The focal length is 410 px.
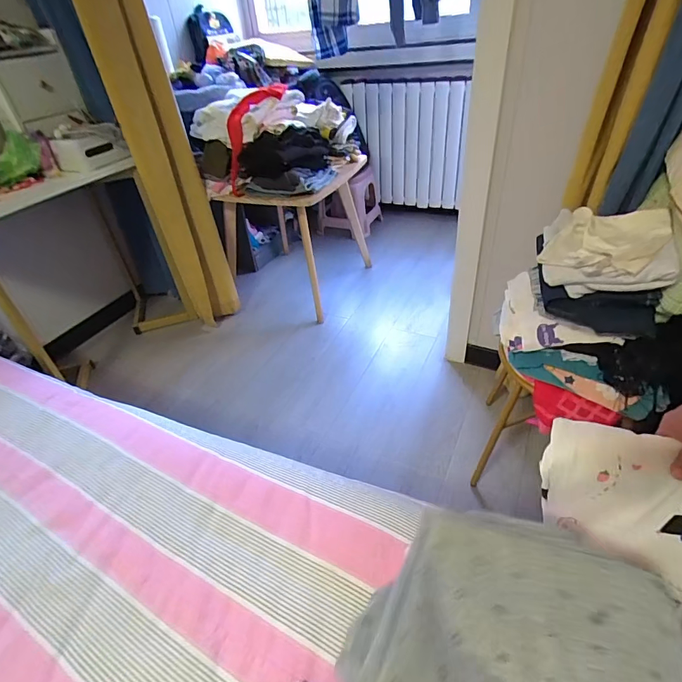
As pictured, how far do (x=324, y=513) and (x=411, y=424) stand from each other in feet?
2.691

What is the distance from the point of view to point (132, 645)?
0.467m

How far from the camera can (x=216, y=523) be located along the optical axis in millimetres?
573

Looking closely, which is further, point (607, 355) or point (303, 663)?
point (607, 355)

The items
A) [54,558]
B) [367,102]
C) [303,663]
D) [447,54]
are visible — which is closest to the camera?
[303,663]

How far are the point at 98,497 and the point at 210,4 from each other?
248.7cm

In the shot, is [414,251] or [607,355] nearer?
[607,355]

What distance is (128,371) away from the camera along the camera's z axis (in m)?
1.695

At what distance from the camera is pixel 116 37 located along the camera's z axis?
1.213m

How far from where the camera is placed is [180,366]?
1.661 meters

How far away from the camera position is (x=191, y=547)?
0.549 m

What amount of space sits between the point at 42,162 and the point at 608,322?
174.2cm

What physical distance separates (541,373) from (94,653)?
85.1 cm

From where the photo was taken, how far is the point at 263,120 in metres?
1.441

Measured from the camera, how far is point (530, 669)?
1.128ft

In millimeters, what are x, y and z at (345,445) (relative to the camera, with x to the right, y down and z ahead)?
(13, 325, 1279)

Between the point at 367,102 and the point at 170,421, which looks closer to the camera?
the point at 170,421

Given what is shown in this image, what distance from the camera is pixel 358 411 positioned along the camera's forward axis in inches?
54.86

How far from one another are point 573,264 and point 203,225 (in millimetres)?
1375

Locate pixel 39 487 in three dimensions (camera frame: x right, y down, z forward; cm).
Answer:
(-48.0, 23.3, 65.6)

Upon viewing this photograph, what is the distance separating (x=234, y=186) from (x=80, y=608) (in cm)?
142.7

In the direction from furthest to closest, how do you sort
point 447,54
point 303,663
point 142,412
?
point 447,54 > point 142,412 > point 303,663

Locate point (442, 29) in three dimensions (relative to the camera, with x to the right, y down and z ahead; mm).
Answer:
(464, -1430, 1894)
